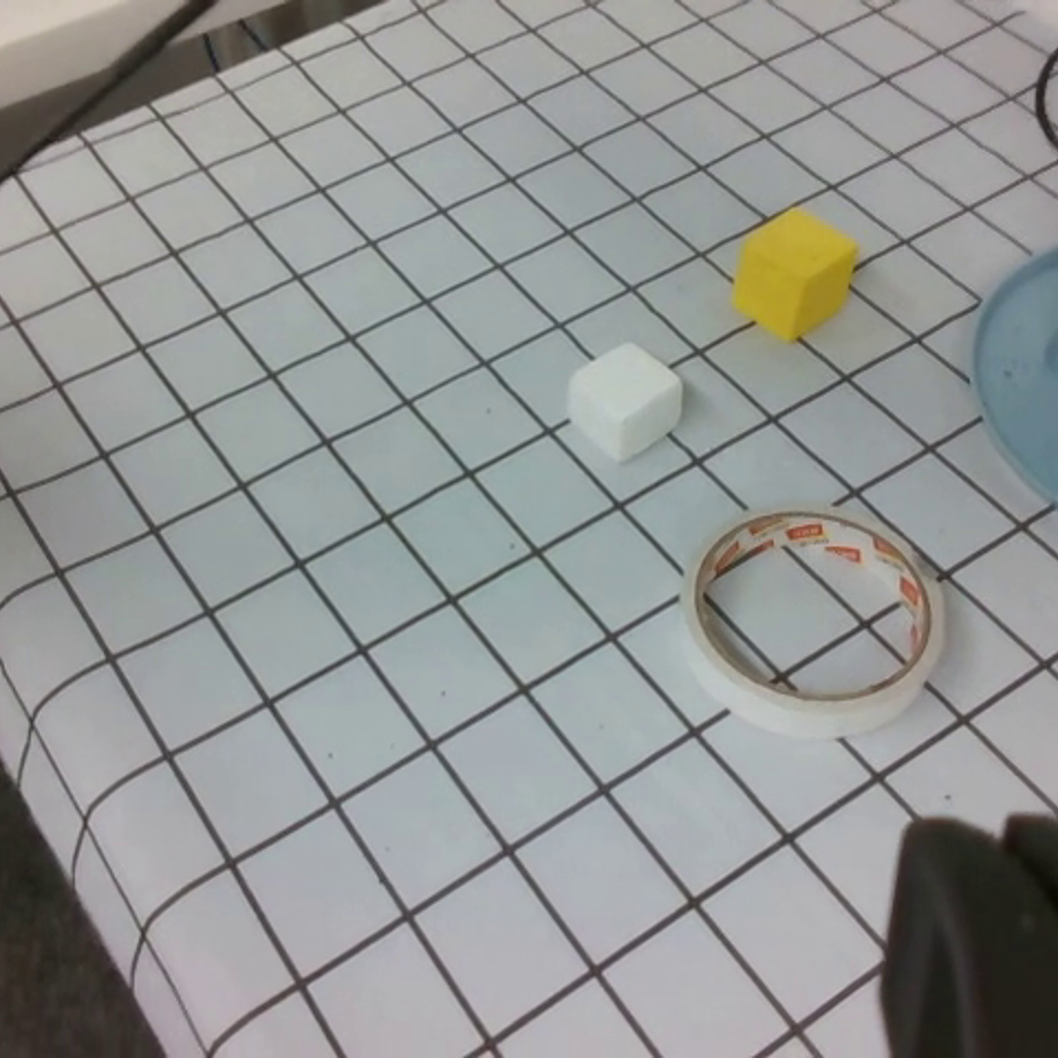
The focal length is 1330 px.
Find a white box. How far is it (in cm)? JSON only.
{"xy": [627, 397], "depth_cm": 52.6}
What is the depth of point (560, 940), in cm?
42.6
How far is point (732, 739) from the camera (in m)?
0.47
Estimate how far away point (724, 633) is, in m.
0.49
